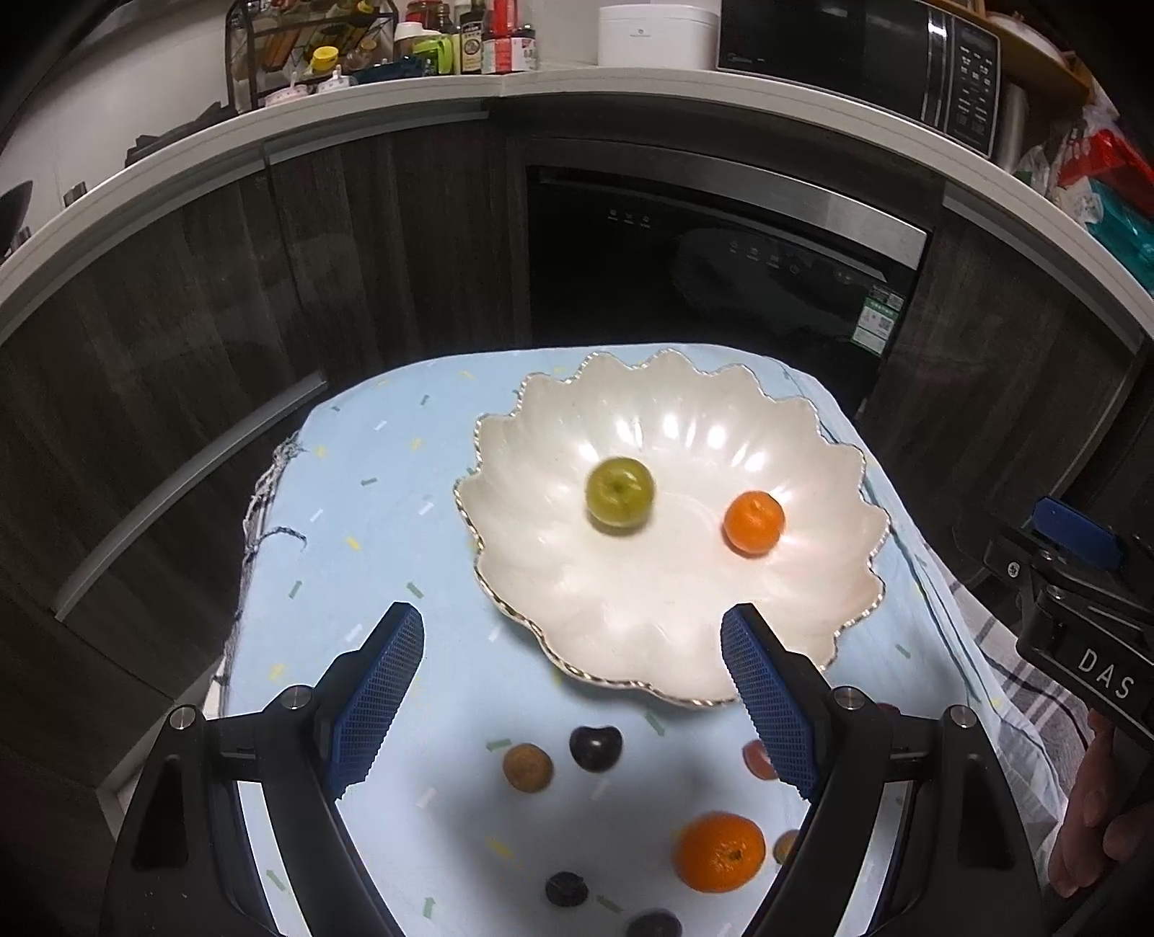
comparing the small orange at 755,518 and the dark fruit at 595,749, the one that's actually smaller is the dark fruit.
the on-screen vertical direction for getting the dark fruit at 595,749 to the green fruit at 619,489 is up
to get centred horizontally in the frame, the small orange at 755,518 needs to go left.
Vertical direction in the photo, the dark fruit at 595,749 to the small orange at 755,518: up.
